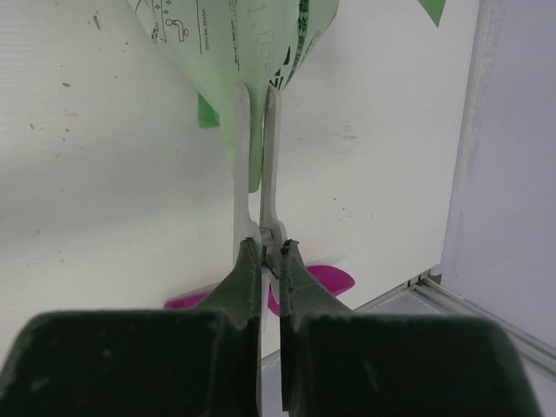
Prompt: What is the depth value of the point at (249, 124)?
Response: about 150 millimeters

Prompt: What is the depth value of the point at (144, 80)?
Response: about 278 millimeters

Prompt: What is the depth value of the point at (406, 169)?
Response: about 493 millimeters

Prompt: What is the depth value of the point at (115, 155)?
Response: about 285 millimeters

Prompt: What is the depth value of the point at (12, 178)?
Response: about 252 millimeters

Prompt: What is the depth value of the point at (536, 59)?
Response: about 432 millimeters

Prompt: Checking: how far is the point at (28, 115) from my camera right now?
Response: about 245 millimeters

